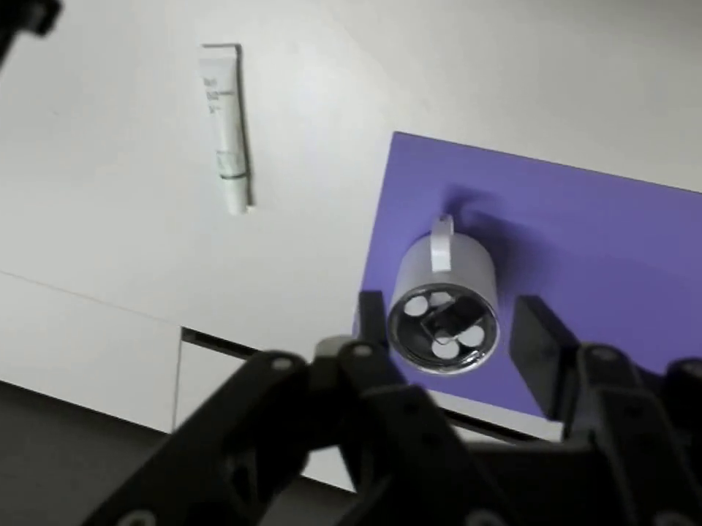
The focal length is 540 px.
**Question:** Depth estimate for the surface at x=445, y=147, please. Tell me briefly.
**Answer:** Maybe 44.1 centimeters.

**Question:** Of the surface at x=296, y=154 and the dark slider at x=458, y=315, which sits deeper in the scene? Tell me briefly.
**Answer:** The surface at x=296, y=154 is further.

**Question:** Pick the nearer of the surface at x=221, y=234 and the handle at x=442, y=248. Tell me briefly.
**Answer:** Looks like the handle at x=442, y=248.

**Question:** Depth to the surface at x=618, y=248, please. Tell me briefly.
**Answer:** 45.3 centimeters, roughly.

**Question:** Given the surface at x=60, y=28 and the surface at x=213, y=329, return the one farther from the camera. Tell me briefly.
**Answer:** It would be the surface at x=213, y=329.

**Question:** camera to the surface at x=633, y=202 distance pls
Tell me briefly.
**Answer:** Somewhere near 43.4 centimeters.

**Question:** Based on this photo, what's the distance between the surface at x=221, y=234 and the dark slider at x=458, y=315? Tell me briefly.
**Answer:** 24.7 centimeters or so.

